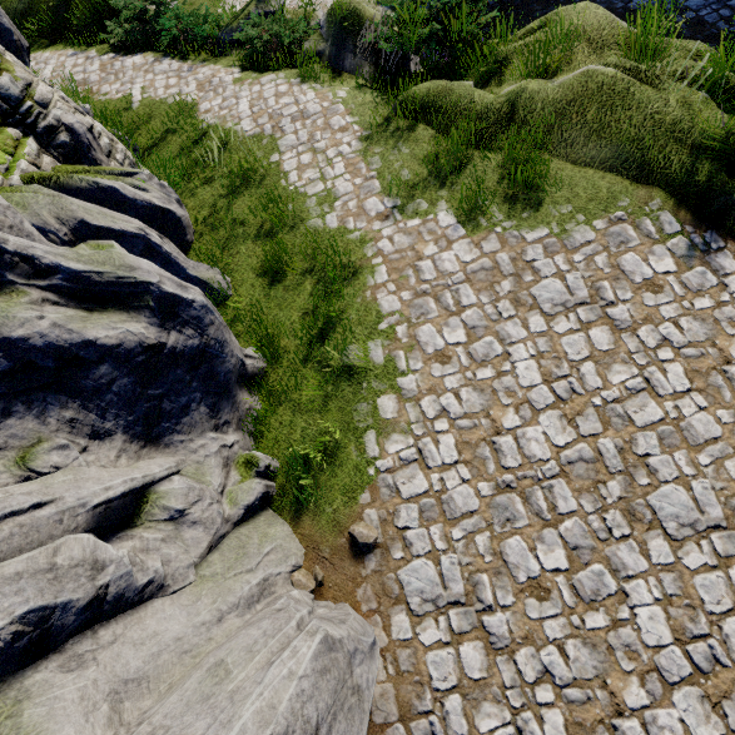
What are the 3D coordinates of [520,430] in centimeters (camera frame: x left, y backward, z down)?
(-181, -481, 75)

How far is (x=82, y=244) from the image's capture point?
503cm

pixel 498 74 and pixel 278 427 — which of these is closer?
pixel 278 427

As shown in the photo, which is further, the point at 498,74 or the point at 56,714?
the point at 498,74

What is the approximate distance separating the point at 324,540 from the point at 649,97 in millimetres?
7442

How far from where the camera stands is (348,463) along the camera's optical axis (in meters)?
4.83

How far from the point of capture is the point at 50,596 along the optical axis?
246cm

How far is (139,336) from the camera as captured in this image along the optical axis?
3.61 m

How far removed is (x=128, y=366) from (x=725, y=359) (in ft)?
21.3

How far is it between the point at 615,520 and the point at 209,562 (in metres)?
4.20

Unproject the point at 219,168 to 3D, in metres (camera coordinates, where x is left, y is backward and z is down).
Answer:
(3.10, -8.37, -4.16)

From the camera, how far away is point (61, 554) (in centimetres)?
269

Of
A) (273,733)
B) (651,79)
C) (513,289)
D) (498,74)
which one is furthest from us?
(498,74)

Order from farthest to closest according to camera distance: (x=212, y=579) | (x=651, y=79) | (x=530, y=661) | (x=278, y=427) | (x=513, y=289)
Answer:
1. (x=651, y=79)
2. (x=513, y=289)
3. (x=278, y=427)
4. (x=530, y=661)
5. (x=212, y=579)

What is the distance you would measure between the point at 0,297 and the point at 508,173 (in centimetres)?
652

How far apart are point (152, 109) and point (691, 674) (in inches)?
566

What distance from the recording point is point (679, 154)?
18.3ft

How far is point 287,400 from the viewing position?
208 inches

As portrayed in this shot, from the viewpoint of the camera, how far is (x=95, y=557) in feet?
9.27

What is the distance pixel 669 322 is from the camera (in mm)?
5029

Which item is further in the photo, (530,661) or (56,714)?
(530,661)

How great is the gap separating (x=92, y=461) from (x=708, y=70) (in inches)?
366

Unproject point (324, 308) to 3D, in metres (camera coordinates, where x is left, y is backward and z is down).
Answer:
(0.58, -5.42, -0.79)
